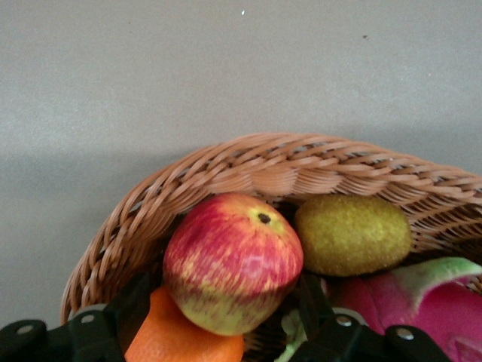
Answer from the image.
Please provide the x, y, z coordinates, in centimetres, of the apple in a frame centered at the closed fingertips of the gripper and aligned with the camera (x right, y down, z forward).
=> (0.6, -2.7, -3.4)
